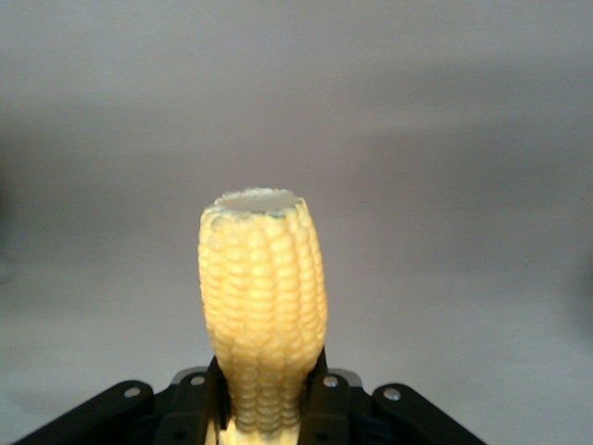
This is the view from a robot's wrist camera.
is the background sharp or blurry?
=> pretty blurry
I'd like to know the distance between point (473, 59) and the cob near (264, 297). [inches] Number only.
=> 12.5
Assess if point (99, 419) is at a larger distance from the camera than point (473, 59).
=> no
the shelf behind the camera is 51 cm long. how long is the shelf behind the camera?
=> it's 51 cm long.
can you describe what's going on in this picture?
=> a piece of yellow corn on the cob is standing upright between two black gripper fingers. the top end of it looks flat and pale, and the background is a plain, blurry grey surface.
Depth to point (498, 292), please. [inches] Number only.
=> 17.1
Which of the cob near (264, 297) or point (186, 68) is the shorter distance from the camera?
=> cob near (264, 297)
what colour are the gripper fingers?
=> they're black.
